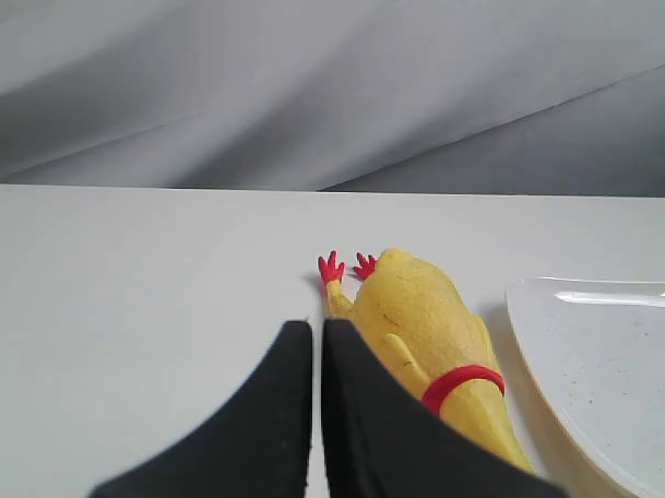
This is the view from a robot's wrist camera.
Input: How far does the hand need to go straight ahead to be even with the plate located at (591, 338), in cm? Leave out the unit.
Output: 27.7
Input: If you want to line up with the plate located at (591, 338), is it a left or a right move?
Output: right
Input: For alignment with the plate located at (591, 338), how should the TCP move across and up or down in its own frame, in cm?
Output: 22.0 right; 15.5 down
